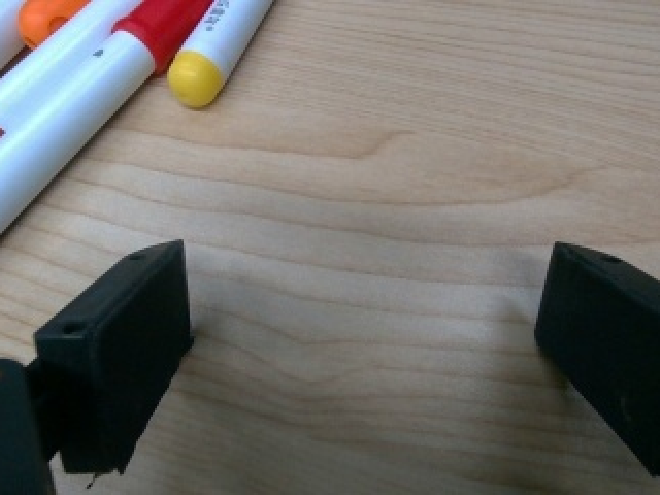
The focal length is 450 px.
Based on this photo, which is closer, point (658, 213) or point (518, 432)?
point (518, 432)

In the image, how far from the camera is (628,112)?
13.6cm

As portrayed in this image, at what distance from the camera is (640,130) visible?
0.132 meters

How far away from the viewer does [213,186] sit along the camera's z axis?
121 mm

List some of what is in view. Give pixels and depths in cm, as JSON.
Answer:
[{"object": "red-capped marker", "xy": [15, 168], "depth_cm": 10.8}]

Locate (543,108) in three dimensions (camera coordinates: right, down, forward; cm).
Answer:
(6.4, -4.2, 13.6)

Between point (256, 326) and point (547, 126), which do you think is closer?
point (256, 326)

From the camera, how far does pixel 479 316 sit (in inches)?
4.16

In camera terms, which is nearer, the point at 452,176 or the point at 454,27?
the point at 452,176

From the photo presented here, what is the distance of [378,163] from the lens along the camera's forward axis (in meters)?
0.125

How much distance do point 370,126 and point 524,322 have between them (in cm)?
6.8

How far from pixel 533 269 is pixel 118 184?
111 millimetres

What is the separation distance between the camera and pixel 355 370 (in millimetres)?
99

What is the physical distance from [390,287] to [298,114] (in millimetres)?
60

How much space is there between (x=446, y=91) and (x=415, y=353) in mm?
83

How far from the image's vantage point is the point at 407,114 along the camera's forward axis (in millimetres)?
134

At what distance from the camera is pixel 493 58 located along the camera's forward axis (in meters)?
0.145

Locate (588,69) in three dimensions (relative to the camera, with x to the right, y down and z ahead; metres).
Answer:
(0.082, -0.057, 0.144)
